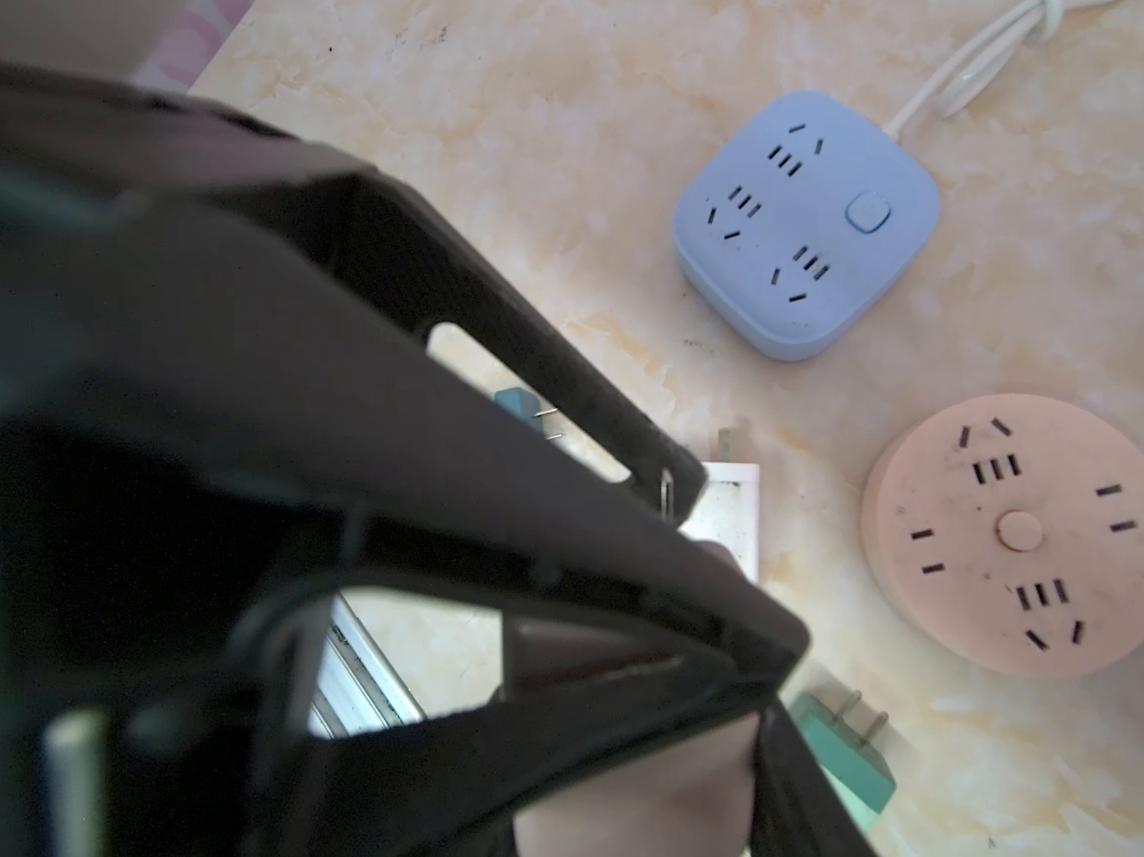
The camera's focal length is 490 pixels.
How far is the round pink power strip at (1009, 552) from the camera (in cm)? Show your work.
Actual size ≈ 10.0 cm
Edges: (943, 644), (1105, 422)
Size in pixels = sqrt((1105 - 943)^2 + (644 - 422)^2) = 275 px
Depth = focal length * actual size / size in pixels = 490 * 10.0 / 275 = 17.8 cm
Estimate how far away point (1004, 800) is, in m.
0.20
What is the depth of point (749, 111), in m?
0.27
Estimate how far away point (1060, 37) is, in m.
0.24
